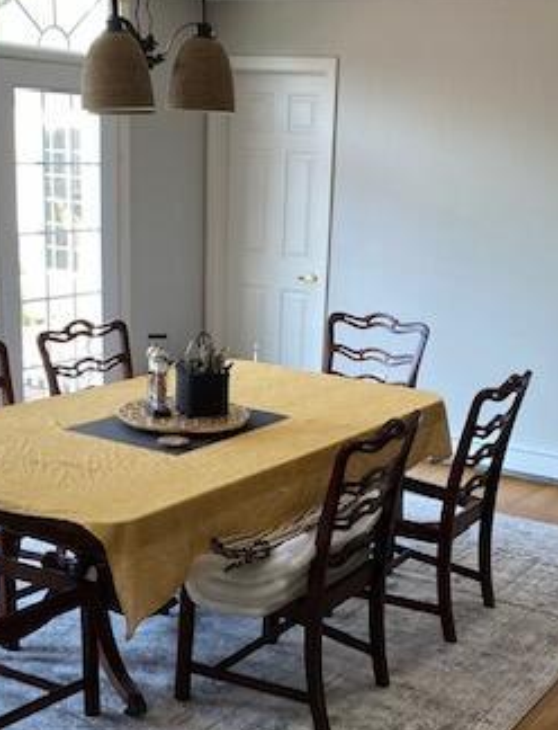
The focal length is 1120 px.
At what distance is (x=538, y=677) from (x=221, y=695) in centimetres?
104

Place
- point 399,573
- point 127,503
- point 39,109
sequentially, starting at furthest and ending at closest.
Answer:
point 39,109, point 399,573, point 127,503

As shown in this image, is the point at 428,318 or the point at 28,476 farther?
the point at 428,318

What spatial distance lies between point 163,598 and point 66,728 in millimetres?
592

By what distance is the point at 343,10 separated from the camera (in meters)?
6.11

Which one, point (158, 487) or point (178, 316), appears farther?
point (178, 316)

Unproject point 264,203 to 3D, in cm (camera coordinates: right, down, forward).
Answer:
(-8, -91, 657)

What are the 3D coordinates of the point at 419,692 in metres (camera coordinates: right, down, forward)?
(0.44, 1.02, 3.42)

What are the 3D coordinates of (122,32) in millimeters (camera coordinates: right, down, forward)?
(-422, -891, 3171)

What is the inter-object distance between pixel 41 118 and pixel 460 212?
7.05 ft

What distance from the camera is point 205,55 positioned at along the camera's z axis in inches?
130

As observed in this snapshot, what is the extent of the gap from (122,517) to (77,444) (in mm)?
678

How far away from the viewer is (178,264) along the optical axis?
261 inches

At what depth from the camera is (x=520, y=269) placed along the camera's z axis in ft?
18.9

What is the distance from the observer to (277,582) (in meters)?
3.13

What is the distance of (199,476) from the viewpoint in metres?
3.13

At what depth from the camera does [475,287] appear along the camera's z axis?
232 inches

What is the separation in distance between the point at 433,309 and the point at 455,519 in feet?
7.79

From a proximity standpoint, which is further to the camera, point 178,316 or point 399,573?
point 178,316

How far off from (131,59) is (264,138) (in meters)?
3.45

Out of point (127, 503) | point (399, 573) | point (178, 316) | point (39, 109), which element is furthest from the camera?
point (178, 316)

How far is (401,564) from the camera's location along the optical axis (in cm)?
444

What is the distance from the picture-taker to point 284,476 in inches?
130
